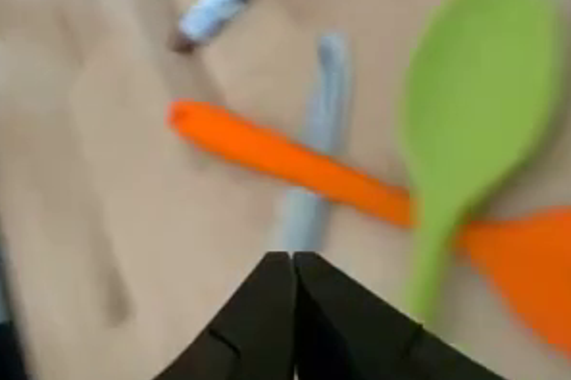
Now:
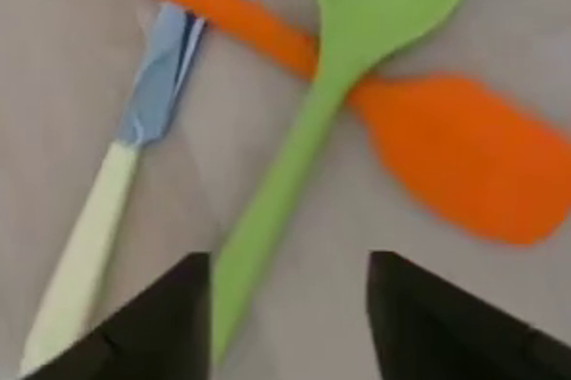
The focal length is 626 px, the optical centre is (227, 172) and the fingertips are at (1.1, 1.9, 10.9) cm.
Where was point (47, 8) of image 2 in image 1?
[206, 206]
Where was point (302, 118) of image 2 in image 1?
[413, 268]
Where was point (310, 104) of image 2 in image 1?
[417, 254]
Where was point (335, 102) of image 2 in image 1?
[440, 249]
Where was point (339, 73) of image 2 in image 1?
[439, 221]
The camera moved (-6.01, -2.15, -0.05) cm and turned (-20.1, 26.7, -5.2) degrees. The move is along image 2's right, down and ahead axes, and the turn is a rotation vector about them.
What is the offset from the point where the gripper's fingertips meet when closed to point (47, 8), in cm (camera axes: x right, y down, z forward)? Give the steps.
In image 1: (206, 206)
Lens distortion: small
Corrected for the turn = (206, 206) rotated by (20.1, -26.7, 5.2) degrees = (-119, -53)
Disparity in x = -119 - 47 = -166 px
Pixels from centre = -119 - 227 = -346 px
Depth = (focal length * move right - pixels from centre * move ahead) / disparity = (626 * (-6.01) - (-346) * (-0.05)) / (-166) = (-3762.26 - 17.3) / (-166) = -3779.56 / (-166) = 22.8 cm
Right of the camera = (x - centre x) * depth / focal length = (47 - 227) * 22.8 / 626 = -6.6 cm
Down from the camera = (y - centre y) * depth / focal length = (8 - 172) * 22.8 / 626 = -6.0 cm
Offset = (right, down, depth) - fingertips = (-6.6, -6.0, 22.8) - (1.1, 1.9, 10.9) = (-7.7, -7.9, 11.9) cm
Would closing now pinch that exact spot? no
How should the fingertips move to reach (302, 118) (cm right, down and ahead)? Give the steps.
In image 1: (413, 268)
Lens distortion: small
Corrected for the turn = (413, 268) rotated by (20.1, -26.7, 5.2) degrees = (113, 45)
Disparity in x = 113 - 302 = -189 px
Pixels from centre = 113 - 227 = -114 px
Depth = (focal length * move right - pixels from centre * move ahead) / disparity = (626 * (-6.01) - (-114) * (-0.05)) / (-189) = (-3762.26 - 5.7) / (-189) = -3767.96 / (-189) = 19.9 cm
Right of the camera = (x - centre x) * depth / focal length = (302 - 227) * 19.9 / 626 = 2.4 cm
Down from the camera = (y - centre y) * depth / focal length = (118 - 172) * 19.9 / 626 = -1.7 cm
Offset = (right, down, depth) - fingertips = (2.4, -1.7, 19.9) - (1.1, 1.9, 10.9) = (1.3, -3.6, 9.0) cm
Would closing now pinch that exact spot? no
